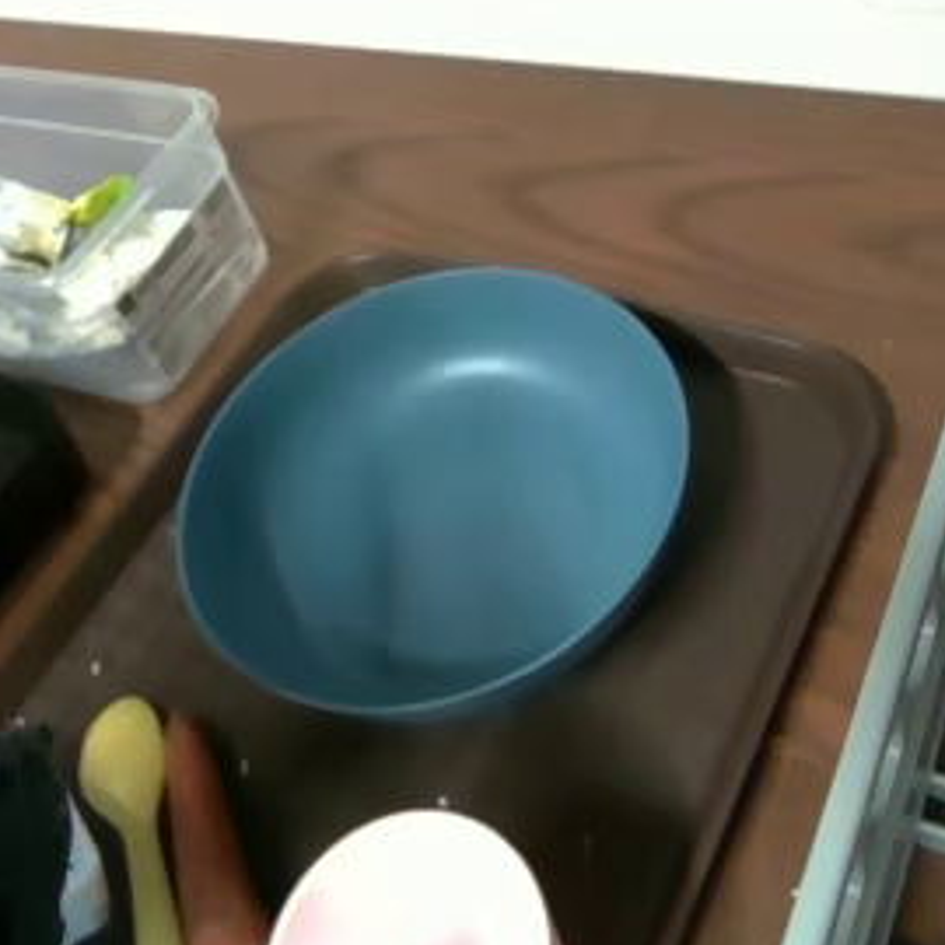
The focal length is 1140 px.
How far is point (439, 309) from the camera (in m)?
0.500
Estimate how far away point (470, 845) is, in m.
0.303
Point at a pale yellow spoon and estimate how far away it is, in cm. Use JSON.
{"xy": [117, 775], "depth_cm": 42.3}
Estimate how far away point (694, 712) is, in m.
0.402
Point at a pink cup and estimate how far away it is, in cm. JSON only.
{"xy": [414, 939], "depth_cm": 29.1}
